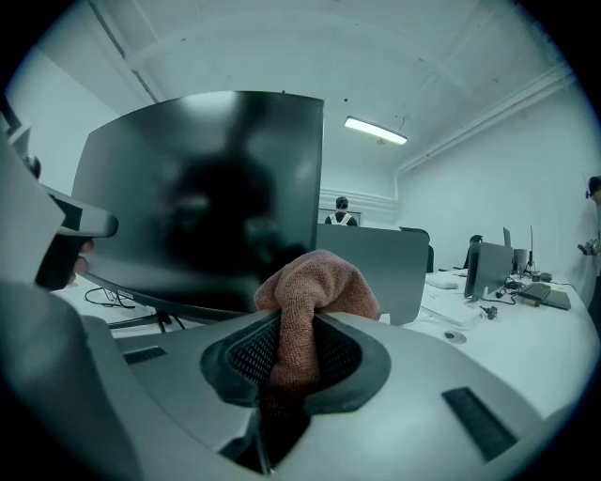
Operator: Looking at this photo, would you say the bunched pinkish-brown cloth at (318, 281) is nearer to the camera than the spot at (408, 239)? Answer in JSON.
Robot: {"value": true}
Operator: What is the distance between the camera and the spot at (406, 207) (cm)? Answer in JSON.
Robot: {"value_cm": 292.0}
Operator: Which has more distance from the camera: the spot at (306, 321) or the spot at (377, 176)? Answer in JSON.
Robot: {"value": "spot at (377, 176)"}
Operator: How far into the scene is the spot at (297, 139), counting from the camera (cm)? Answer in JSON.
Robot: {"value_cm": 18.1}
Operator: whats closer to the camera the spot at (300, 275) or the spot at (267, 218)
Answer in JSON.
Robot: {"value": "spot at (300, 275)"}
